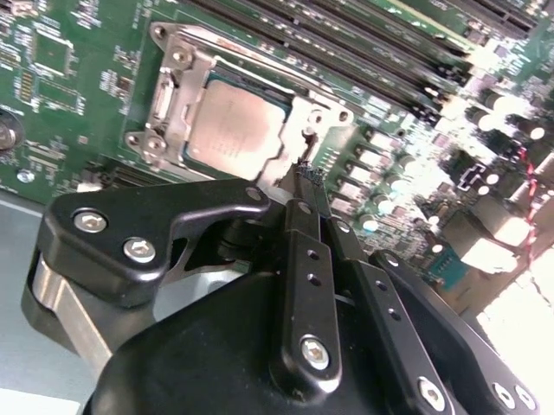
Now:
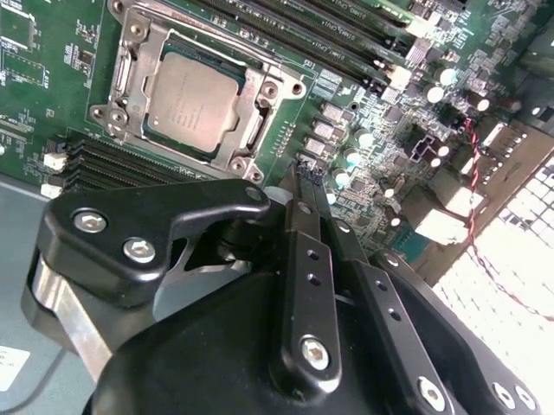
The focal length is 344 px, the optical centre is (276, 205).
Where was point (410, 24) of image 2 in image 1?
[467, 52]
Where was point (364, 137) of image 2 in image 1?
[411, 165]
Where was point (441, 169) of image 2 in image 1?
[486, 196]
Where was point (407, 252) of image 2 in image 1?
[445, 278]
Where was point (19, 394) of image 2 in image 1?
out of view
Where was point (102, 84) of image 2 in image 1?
[140, 111]
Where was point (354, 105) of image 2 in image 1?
[401, 132]
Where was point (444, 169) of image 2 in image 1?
[490, 195]
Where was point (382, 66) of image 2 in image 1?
[434, 94]
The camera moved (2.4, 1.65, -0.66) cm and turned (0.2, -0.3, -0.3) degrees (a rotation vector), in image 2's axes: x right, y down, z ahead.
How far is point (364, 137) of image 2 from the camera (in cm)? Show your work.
Same point in image 1: (411, 165)
Lens distortion: small
Corrected for the turn = (411, 165) rotated by (-0.2, 0.3, 0.3) degrees = (413, 167)
Disparity in x = 413 - 364 = 49 px
Pixels from centre = 413 - 276 = 137 px
Depth = (focal length * move right - pixels from centre * move ahead) / disparity = (344 * 2.4 - 137 * (-0.66)) / 49 = (825.6 - (-90.42)) / 49 = 916.02 / 49 = 18.7 cm
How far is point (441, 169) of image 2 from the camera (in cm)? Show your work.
Same point in image 1: (486, 196)
Lens distortion: small
Corrected for the turn = (486, 196) rotated by (-0.2, 0.3, 0.3) degrees = (489, 198)
Disparity in x = 489 - 441 = 48 px
Pixels from centre = 489 - 276 = 213 px
Depth = (focal length * move right - pixels from centre * move ahead) / disparity = (344 * 2.4 - 213 * (-0.66)) / 48 = (825.6 - (-140.58)) / 48 = 966.18 / 48 = 20.1 cm
